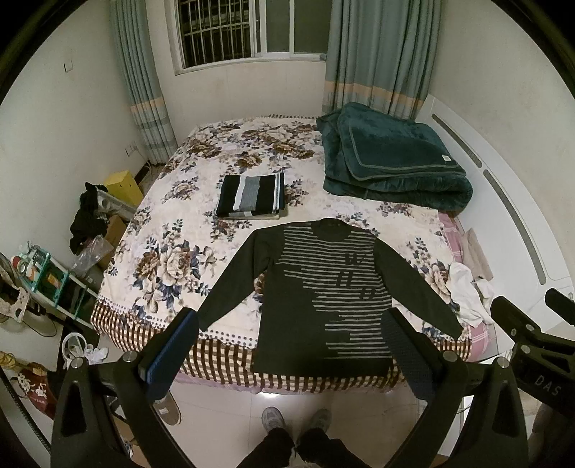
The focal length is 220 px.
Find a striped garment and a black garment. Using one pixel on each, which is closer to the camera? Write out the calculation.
Striped garment: pixel (244, 197), depth ≈ 88.6 cm
Black garment: pixel (332, 277), depth ≈ 77.8 cm
Compare the depths: 77.8 < 88.6
Closer: black garment
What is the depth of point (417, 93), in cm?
126.7
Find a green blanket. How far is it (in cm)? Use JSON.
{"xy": [378, 156], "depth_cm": 86.8}
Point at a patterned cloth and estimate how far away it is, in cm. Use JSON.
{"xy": [174, 249], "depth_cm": 84.4}
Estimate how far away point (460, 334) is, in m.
0.59
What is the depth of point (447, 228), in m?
0.90
